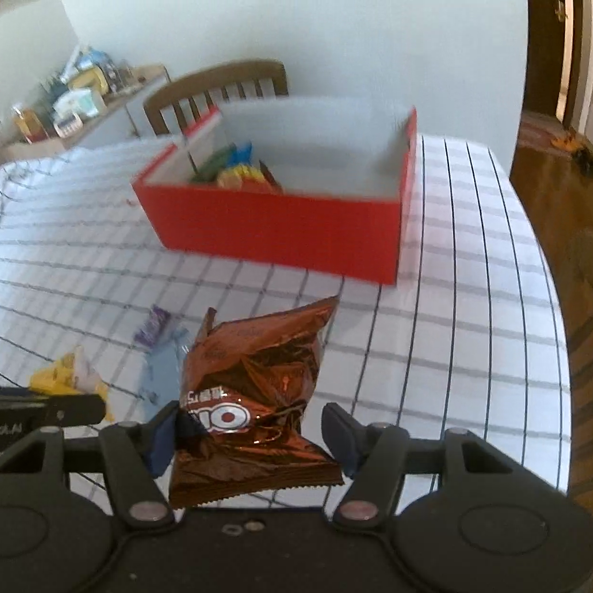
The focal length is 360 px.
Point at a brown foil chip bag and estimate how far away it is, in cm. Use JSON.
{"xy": [258, 392], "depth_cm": 12.4}
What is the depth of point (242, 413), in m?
0.121
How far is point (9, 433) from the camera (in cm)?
10.6
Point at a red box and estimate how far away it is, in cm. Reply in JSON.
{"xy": [278, 230], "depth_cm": 31.8}
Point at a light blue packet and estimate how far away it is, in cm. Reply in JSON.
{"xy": [163, 368], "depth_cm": 30.3}
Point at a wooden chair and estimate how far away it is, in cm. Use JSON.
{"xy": [215, 91], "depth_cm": 94.9}
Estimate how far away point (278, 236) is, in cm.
32.7
